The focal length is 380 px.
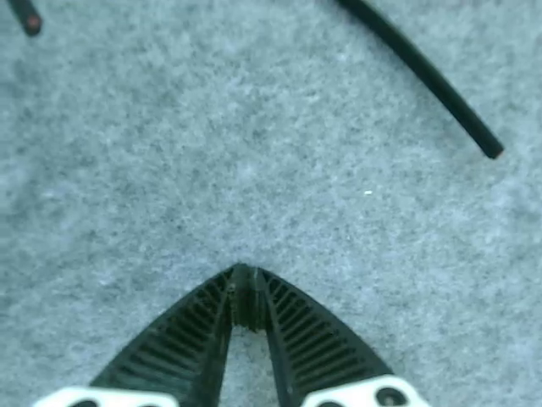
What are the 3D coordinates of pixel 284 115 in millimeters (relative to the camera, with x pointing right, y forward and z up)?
(2, 110, 25)

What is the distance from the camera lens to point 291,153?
11.2 cm

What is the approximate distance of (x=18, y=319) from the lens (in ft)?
0.39

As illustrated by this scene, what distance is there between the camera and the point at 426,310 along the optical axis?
0.396ft

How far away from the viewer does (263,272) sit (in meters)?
0.12

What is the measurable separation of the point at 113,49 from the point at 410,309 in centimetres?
11.6

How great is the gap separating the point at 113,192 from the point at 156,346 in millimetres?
48

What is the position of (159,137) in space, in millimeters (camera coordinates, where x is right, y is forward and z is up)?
(-34, 110, 19)

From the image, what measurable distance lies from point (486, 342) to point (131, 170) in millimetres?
123

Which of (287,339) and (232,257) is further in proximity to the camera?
(232,257)

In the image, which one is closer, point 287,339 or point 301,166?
point 287,339

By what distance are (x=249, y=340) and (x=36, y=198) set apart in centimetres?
7.6

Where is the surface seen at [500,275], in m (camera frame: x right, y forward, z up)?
(0.070, 0.119, -0.022)

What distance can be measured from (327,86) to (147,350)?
82 millimetres

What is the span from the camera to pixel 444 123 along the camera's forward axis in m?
0.11

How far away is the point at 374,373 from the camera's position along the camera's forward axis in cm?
8.1

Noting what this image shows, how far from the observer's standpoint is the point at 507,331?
12.3cm

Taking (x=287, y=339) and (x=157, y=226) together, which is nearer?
(x=287, y=339)

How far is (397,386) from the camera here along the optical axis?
0.07m

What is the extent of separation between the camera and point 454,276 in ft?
0.39
